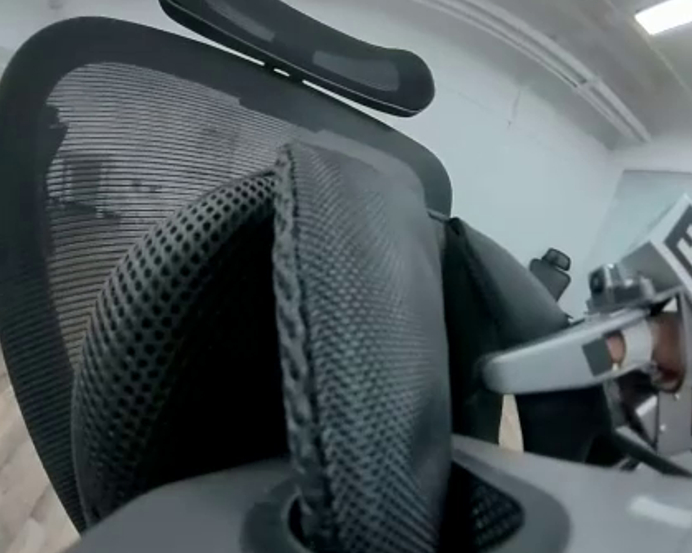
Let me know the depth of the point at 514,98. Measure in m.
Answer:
~1.882 metres.
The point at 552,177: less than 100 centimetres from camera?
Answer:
No.
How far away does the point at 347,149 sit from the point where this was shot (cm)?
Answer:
~30.7 centimetres.
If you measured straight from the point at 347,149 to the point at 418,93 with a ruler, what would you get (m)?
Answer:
~0.138 metres.
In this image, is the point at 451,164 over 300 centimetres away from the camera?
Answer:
No.
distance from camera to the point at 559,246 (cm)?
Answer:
~220.5 centimetres.
